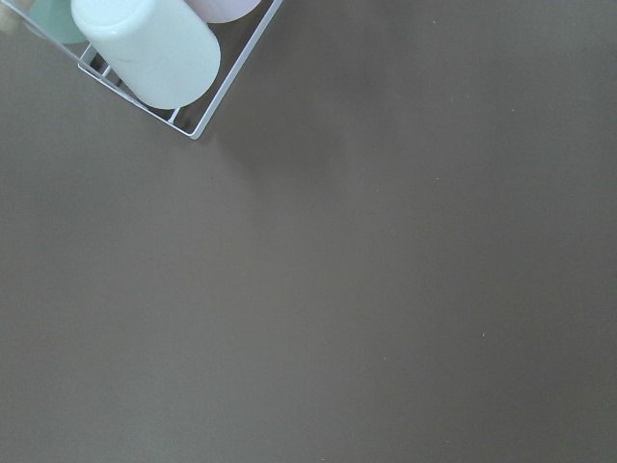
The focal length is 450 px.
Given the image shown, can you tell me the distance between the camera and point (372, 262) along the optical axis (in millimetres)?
406

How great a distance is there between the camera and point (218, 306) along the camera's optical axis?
1.356 feet

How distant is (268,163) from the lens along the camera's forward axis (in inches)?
16.30

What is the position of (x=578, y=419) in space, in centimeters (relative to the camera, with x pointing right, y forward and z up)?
(23.7, 39.2, -16.3)

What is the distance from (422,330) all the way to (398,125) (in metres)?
0.186

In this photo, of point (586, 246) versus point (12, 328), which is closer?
point (586, 246)

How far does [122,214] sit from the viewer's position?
421 millimetres

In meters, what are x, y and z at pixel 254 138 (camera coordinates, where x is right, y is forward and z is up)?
(-0.051, 0.415, 0.089)

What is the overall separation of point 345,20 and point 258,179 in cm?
16.7

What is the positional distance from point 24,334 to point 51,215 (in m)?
0.115

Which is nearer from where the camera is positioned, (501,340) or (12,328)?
(501,340)

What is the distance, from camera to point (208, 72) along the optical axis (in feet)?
1.075

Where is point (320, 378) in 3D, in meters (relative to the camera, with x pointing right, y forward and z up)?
(0.010, 0.406, -0.131)

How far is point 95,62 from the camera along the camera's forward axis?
1.369 feet

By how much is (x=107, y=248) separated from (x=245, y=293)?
137 mm

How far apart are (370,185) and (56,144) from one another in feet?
0.985

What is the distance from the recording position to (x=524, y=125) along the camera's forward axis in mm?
401

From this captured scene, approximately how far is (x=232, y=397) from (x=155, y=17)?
31.4 centimetres

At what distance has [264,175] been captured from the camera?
0.414 meters

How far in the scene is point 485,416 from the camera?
1.301ft
